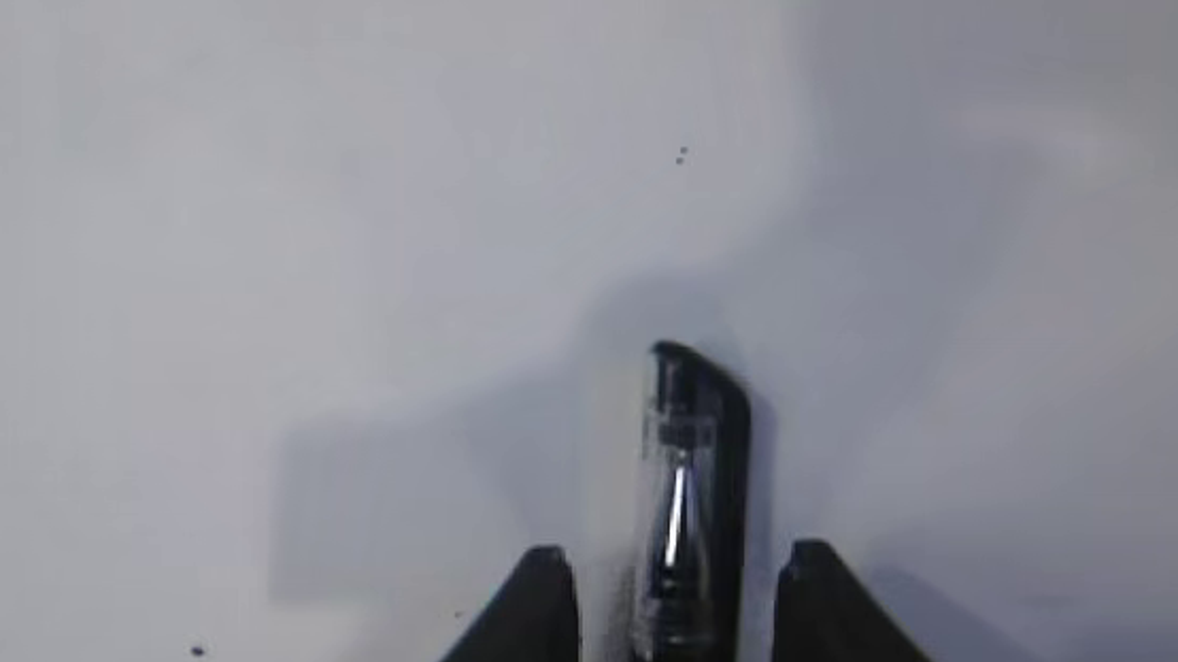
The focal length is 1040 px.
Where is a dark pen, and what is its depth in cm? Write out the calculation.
Position in the image: (698, 418)
Endpoints: (633, 622), (737, 629)
Apparent size = √((737 − 633)² + (629 − 622)²) = 104 px
True size ≈ 1.3 cm
Depth = focal length × true size / apparent size = 1040 × 1.3 / 104 = 13.0 cm
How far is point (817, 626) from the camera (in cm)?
9.5
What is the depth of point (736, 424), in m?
0.13
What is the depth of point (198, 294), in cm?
13.5
